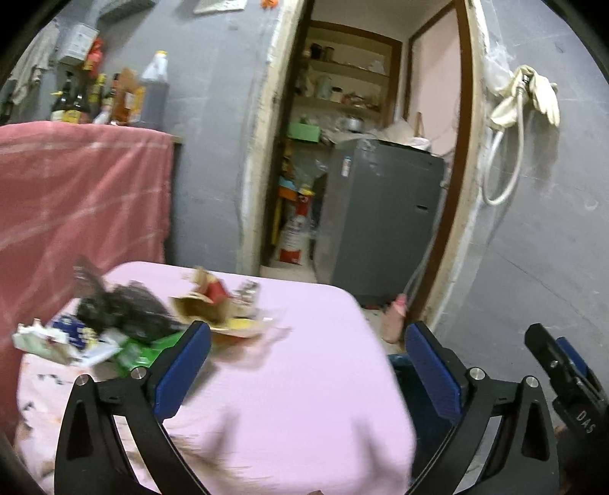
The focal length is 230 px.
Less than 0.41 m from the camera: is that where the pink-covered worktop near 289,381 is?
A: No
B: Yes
B: Yes

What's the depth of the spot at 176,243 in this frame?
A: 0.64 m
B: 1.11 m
A: 0.64 m

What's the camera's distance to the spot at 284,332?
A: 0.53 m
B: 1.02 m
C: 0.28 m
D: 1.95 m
C: 0.28 m

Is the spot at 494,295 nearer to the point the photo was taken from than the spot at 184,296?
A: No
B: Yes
A: No

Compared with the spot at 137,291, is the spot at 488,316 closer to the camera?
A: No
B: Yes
A: No

